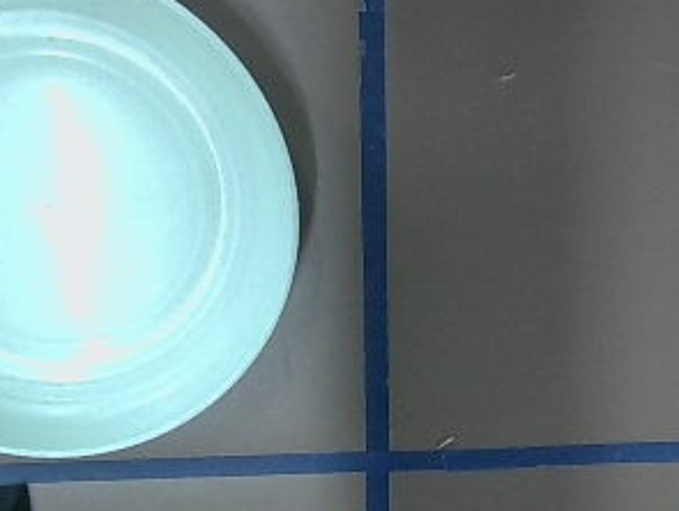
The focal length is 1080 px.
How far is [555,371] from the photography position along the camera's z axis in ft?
1.496

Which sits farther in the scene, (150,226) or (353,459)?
(353,459)

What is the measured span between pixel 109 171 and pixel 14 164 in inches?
1.45

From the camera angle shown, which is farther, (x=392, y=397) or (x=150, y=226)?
(x=392, y=397)

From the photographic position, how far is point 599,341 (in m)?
0.452

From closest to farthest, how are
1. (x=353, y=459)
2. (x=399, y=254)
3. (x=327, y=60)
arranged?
1. (x=327, y=60)
2. (x=399, y=254)
3. (x=353, y=459)

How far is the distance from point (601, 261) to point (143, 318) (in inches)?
7.33

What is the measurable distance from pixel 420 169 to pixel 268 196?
62 millimetres

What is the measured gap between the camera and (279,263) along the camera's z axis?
0.416 meters

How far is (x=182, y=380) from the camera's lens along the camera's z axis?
0.432 metres

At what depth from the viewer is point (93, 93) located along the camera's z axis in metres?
0.404

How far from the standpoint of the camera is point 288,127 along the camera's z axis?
418mm

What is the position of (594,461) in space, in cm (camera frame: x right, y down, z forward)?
(10.9, 8.8, 47.1)

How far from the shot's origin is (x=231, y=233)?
0.419m

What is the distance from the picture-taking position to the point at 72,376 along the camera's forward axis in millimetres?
438

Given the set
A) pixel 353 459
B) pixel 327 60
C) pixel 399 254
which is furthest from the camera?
pixel 353 459

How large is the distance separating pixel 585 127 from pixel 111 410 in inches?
8.65

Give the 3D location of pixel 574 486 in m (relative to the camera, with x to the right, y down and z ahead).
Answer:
(0.101, 0.100, 0.474)

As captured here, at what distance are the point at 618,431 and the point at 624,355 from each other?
0.035 metres

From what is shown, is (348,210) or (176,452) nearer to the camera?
(348,210)

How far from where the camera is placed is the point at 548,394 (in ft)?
1.507

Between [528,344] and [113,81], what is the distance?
0.651 feet

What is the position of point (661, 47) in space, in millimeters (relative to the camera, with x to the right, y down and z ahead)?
(121, -79, 413)
